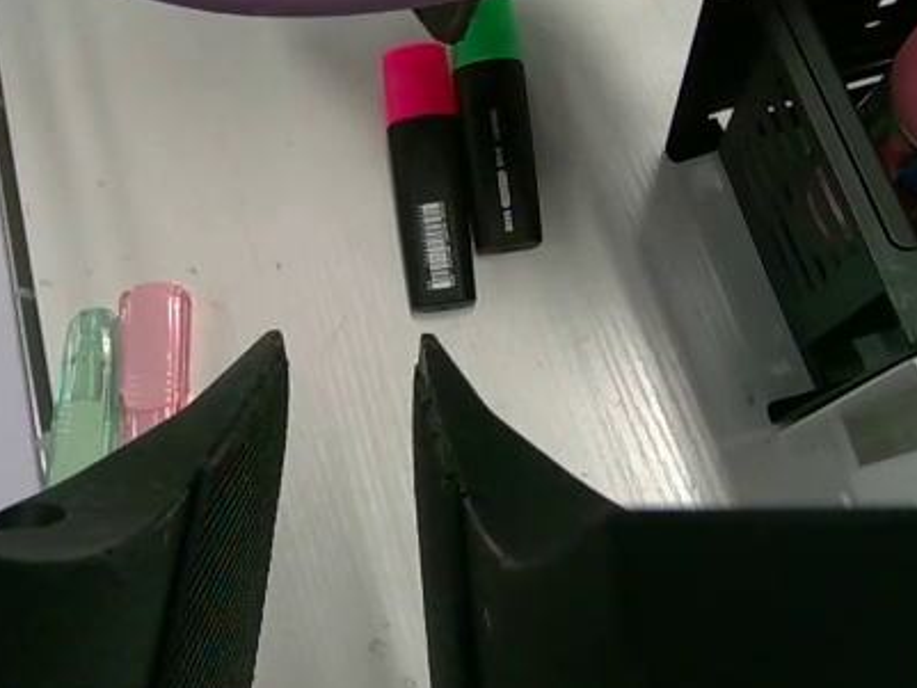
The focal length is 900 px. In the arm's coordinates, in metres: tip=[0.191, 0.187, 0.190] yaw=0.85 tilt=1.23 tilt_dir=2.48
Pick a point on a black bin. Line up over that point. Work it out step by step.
Black bin: pixel (790, 53)
Spot straight below the gripper: (455, 470)
Error right in the picture ≈ 0.090 m
Error up in the picture ≈ 0.078 m
Picture right, in the arm's axes = (cos(yaw), sin(yaw)) = (cos(0.85), sin(0.85)) = (0.660, 0.751)
Picture up, in the arm's axes = (-sin(yaw), cos(yaw)) = (-0.751, 0.660)
Move = error right × picture right + error up × picture up = 0.090 × (0.660, 0.751) + 0.078 × (-0.751, 0.660) = (0.001, 0.119) m
New position = tip + move = (0.191, 0.187) + (0.001, 0.119) = (0.192, 0.306) m
Distance to move = √(0.001² + 0.119²) = 0.119 m
Already lined up (within 0.02 m)? 0.119 ≥ 0.02, so no
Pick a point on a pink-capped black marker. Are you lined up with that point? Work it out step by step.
Pink-capped black marker: pixel (424, 138)
Spot straight below the gripper: (455, 470)
Error right in the picture ≈ -0.008 m
Error up in the picture ≈ 0.122 m
Picture right, in the arm's axes = (cos(yaw), sin(yaw)) = (cos(0.85), sin(0.85)) = (0.660, 0.751)
Picture up, in the arm's axes = (-sin(yaw), cos(yaw)) = (-0.751, 0.660)
Move = error right × picture right + error up × picture up = -0.008 × (0.660, 0.751) + 0.122 × (-0.751, 0.660) = (-0.097, 0.075) m
New position = tip + move = (0.191, 0.187) + (-0.097, 0.075) = (0.094, 0.262) m
Distance to move = √((-0.097)² + 0.075²) = 0.123 m
Lined up (within 0.02 m)? 0.123 ≥ 0.02, so no
